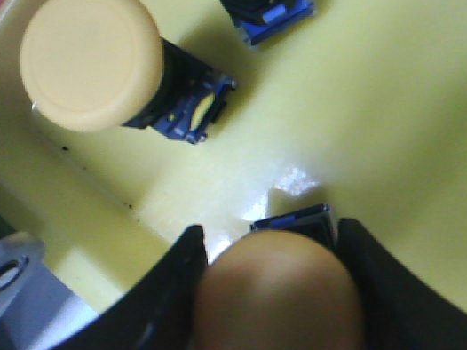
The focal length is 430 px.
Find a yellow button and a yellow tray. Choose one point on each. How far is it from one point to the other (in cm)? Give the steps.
Yellow button: at (91, 49), depth ≈ 11.1 cm
Yellow tray: at (399, 109), depth ≈ 17.0 cm
Difference in the image plane ≈ 9.6 cm
Depth difference = 17.0 - 11.1 = 5.9 cm
Distance = √(difference in the image plane² + depth difference²) = √(9.6² + 5.9²) = 11.3 cm
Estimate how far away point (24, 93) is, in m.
0.196
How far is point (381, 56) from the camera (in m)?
0.173
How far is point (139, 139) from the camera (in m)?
0.187
